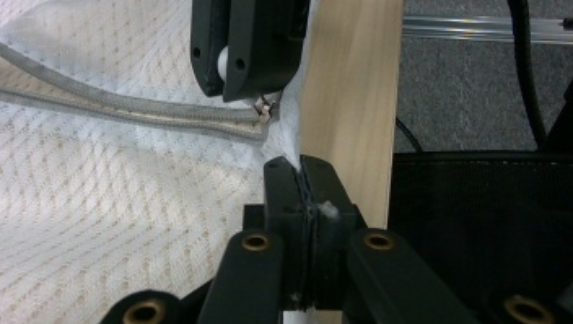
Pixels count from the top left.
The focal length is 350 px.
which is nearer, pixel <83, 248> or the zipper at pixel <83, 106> Pixel <83, 248> is nearer.
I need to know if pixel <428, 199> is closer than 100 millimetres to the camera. No
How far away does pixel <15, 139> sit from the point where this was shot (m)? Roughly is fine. About 0.13 metres.
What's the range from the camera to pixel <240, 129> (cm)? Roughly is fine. Approximately 12 centimetres.
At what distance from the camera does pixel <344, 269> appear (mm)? Its depth is about 78 millimetres.
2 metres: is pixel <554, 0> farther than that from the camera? No
